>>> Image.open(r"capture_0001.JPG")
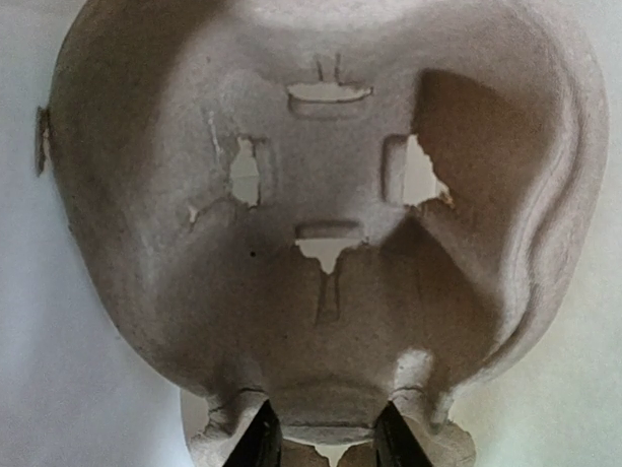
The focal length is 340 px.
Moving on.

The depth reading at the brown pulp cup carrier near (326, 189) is 10 cm.
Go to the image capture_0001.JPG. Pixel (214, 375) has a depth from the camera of 8 cm.
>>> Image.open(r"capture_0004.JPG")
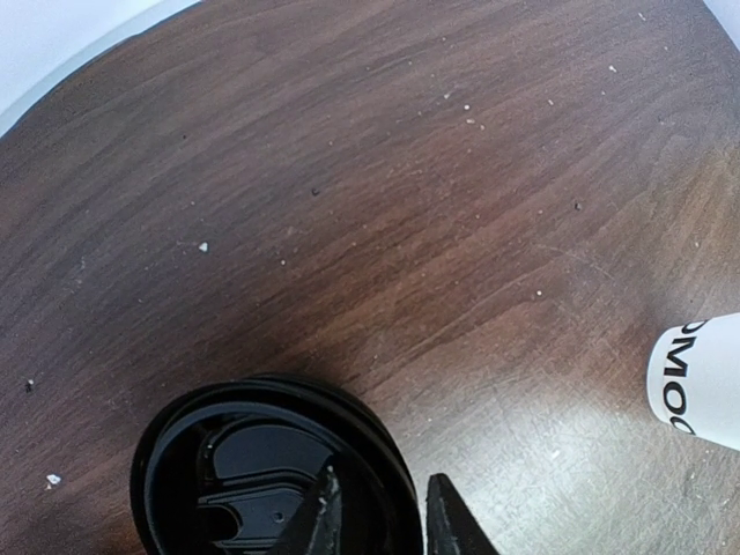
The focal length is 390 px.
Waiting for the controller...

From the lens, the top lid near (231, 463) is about 10 cm away.
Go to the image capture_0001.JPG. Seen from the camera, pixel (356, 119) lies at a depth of 8 cm.
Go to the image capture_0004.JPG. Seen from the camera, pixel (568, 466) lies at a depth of 17 cm.
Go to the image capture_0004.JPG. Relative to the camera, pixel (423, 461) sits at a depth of 16 cm.
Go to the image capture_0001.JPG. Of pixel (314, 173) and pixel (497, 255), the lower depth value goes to pixel (497, 255).
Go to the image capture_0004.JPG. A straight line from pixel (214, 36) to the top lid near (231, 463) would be 20 cm long.
